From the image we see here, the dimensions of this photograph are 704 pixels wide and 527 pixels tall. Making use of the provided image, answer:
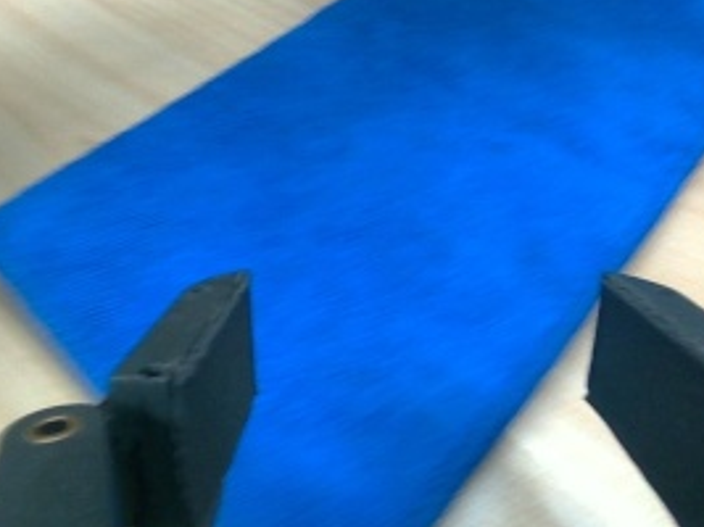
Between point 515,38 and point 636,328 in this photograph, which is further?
point 515,38

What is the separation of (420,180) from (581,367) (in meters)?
0.077

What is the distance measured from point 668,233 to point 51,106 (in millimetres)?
222

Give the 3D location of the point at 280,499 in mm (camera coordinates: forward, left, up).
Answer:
(133, 16, -55)

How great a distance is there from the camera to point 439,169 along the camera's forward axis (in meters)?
0.189

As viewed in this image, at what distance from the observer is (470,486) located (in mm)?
133

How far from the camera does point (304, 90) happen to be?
0.712 ft

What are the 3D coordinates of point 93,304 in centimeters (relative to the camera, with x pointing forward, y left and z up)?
(16.6, 7.4, -1.2)

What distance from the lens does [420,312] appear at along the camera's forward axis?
15.9 cm

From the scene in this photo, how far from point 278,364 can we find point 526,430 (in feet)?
0.215

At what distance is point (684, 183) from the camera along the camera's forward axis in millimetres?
179

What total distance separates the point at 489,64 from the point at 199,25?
123 millimetres

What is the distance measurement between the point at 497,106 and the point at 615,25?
0.069 meters

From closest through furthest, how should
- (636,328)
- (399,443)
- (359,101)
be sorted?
(636,328) < (399,443) < (359,101)

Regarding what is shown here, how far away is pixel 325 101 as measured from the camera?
0.213 metres

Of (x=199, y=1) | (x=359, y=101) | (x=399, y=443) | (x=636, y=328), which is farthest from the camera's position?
(x=199, y=1)

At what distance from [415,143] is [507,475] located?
112 millimetres

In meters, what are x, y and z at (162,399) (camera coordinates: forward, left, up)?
(0.064, 0.021, -0.015)

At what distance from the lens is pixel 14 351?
0.163 m

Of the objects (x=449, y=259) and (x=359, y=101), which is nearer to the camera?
(x=449, y=259)

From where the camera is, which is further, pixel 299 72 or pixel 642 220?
pixel 299 72

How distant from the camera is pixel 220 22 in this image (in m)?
0.247

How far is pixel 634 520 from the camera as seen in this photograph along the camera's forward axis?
12.6 cm
